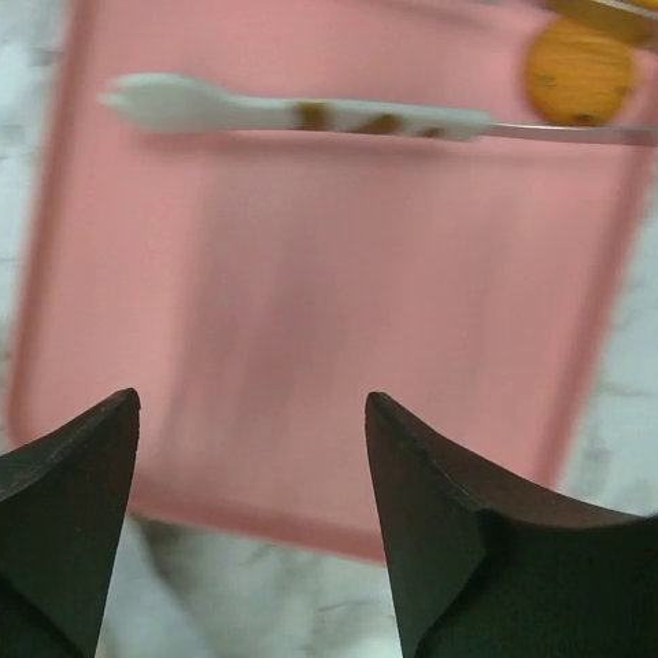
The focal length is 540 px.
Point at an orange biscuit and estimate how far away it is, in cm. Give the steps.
Pixel: (580, 71)
Endpoints: (528, 57), (625, 98)
Size in the image = √((625 - 528)² + (98 - 57)²) = 105 px
Actual size ≈ 4.1 cm
Distance = focal length · actual size / size in the image = 540 · 4.1 / 105 = 21.1 cm
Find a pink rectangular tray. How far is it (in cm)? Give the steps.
Pixel: (258, 280)
Endpoints: (37, 205), (606, 311)
Size in the image = √((606 - 37)² + (311 - 205)²) = 579 px
Actual size ≈ 22.6 cm
Distance = focal length · actual size / size in the image = 540 · 22.6 / 579 = 21.1 cm
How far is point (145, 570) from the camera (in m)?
0.23
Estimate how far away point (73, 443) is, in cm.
10.3
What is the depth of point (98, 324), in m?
0.21
